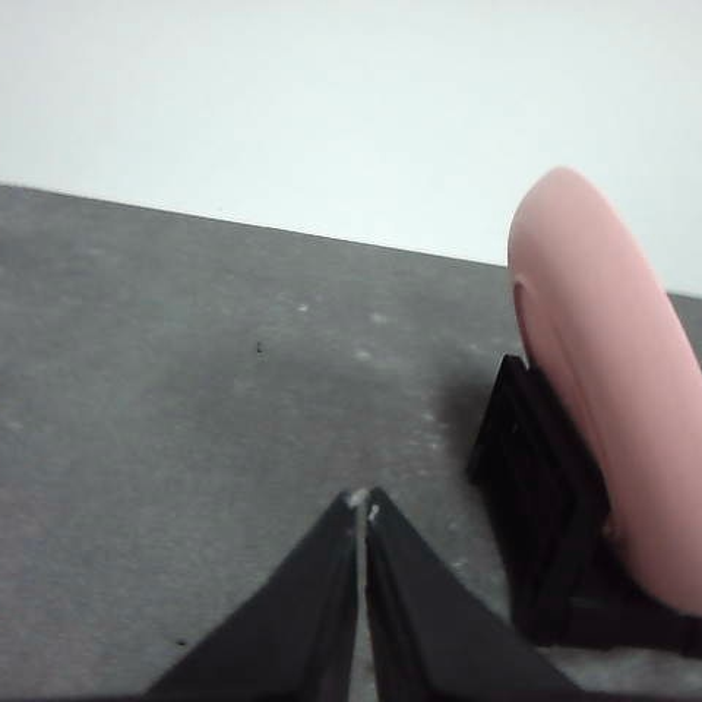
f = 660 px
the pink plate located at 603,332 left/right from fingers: right: 8.1 cm
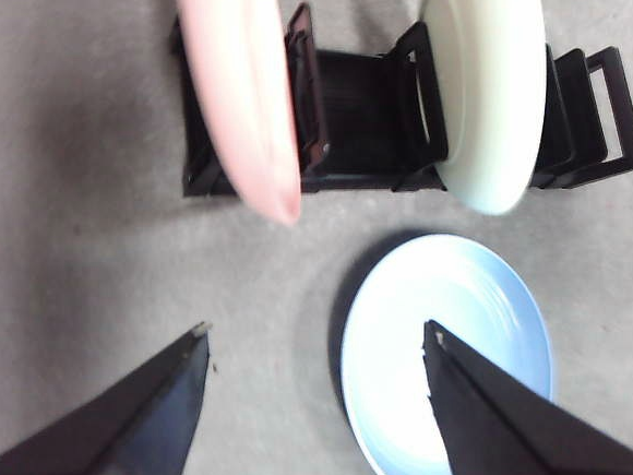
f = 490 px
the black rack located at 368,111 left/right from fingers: right: 4.2 cm
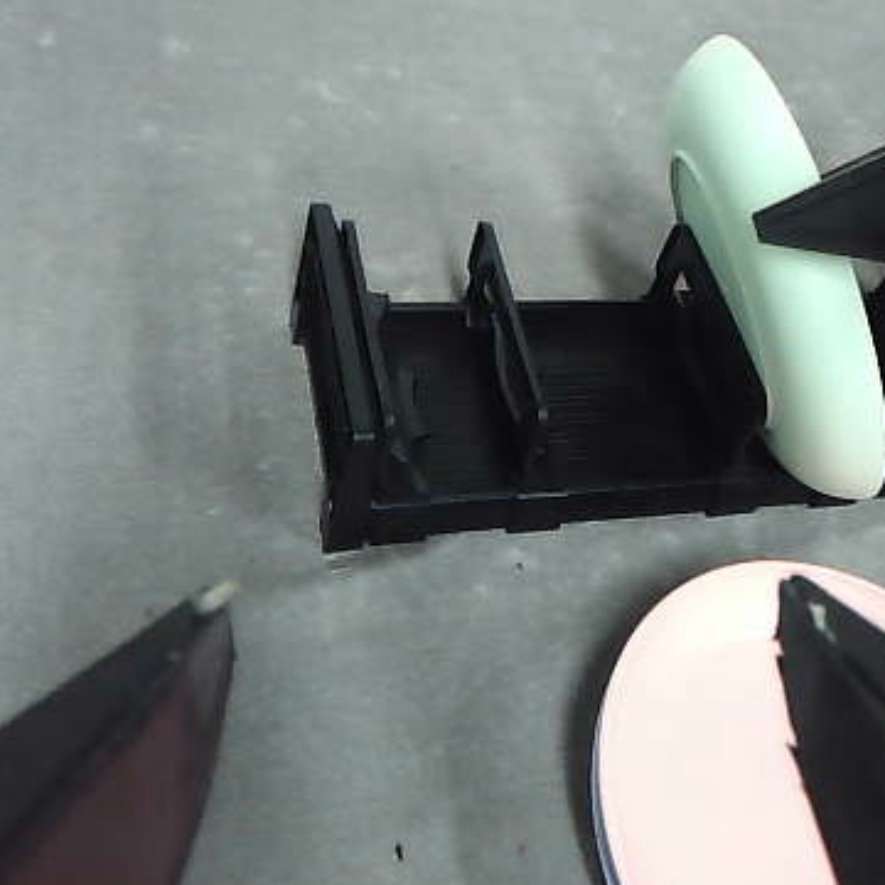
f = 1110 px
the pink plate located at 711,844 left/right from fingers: right: 7.3 cm
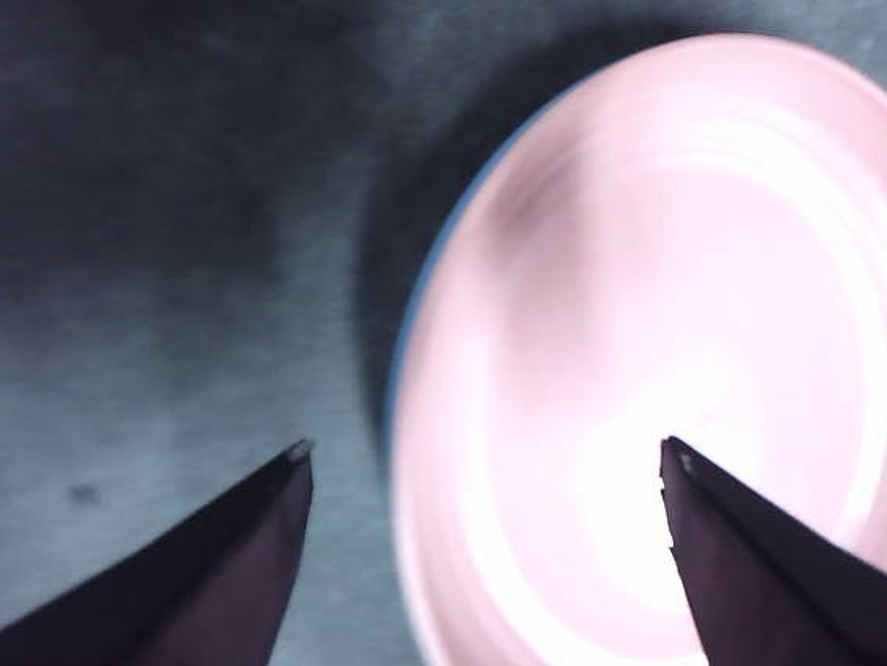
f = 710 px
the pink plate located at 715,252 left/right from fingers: right: 6.6 cm
